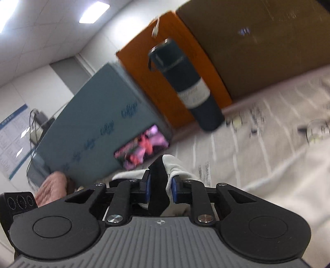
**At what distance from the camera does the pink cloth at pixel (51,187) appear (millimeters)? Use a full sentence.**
The pink cloth at pixel (51,187) has a depth from the camera of 426 mm.

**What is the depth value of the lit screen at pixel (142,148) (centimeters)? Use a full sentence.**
The camera is separated from the lit screen at pixel (142,148) by 43.3 cm.

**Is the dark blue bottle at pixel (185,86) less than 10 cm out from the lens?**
no

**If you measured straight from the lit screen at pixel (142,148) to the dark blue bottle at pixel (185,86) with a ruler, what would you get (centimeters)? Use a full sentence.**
As the crow flies, the lit screen at pixel (142,148) to the dark blue bottle at pixel (185,86) is 21.6 cm.

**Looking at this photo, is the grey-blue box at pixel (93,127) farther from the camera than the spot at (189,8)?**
yes

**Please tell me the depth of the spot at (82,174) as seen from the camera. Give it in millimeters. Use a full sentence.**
From the lens, the spot at (82,174) is about 523 mm away.

